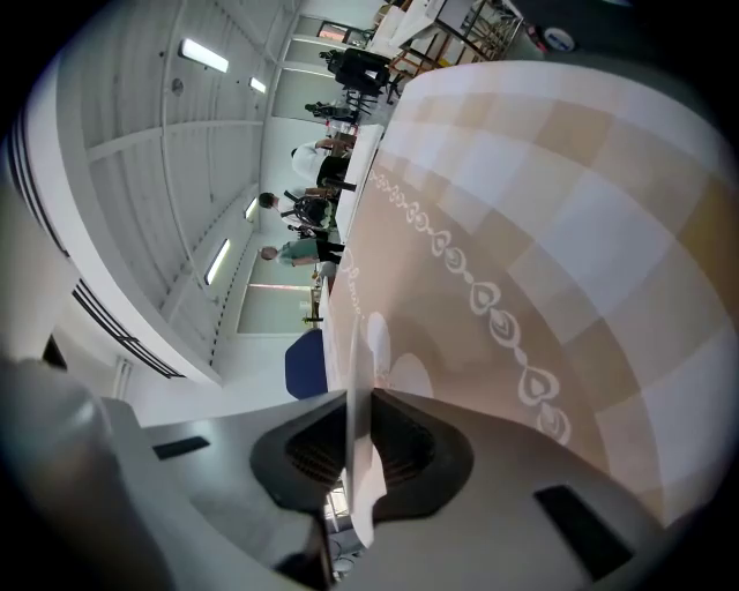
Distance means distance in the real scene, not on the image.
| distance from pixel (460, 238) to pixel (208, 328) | 4.0 metres |
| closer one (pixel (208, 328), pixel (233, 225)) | pixel (208, 328) |
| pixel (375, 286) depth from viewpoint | 0.2 metres |
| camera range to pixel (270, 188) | 4.3 metres |
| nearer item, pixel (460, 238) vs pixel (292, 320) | pixel (460, 238) |
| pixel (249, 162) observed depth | 3.4 metres |
